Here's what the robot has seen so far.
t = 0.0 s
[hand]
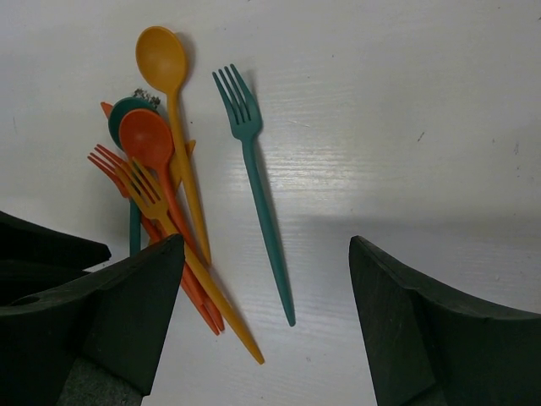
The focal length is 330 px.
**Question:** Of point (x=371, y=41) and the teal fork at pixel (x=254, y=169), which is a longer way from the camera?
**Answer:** the teal fork at pixel (x=254, y=169)

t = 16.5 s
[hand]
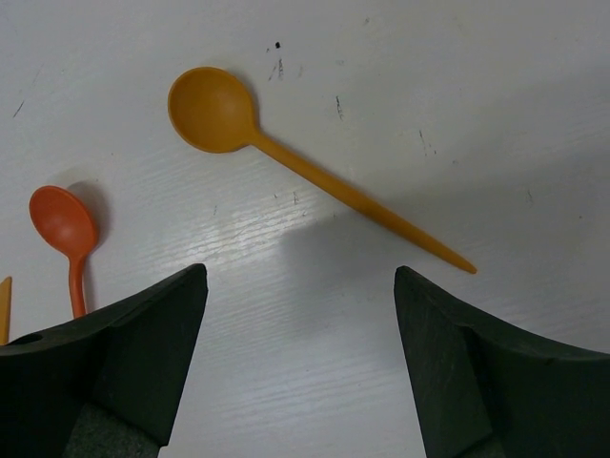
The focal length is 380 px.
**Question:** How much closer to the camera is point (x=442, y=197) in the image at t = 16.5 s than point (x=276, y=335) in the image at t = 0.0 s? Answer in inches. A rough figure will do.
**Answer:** 2 inches

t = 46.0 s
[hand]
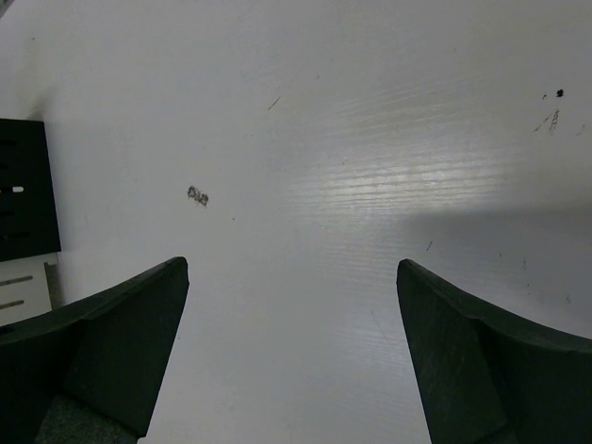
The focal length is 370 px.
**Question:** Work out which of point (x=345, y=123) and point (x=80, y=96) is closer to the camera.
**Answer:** point (x=345, y=123)

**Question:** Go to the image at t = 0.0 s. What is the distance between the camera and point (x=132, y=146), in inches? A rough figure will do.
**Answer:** 10 inches

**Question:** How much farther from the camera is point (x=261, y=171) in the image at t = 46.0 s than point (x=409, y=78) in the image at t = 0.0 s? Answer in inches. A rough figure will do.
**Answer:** 3 inches

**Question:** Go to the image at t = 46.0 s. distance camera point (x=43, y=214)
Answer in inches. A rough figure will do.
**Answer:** 21 inches

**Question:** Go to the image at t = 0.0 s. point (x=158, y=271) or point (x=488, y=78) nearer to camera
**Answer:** point (x=158, y=271)

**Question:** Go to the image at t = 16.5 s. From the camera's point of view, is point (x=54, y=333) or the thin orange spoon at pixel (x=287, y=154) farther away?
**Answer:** the thin orange spoon at pixel (x=287, y=154)

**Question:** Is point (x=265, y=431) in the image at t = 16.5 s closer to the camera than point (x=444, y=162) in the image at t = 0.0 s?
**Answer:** no

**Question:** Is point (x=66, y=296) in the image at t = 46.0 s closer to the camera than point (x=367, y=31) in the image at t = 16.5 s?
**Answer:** no

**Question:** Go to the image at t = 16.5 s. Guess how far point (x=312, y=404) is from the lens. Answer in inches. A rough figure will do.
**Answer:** 8 inches

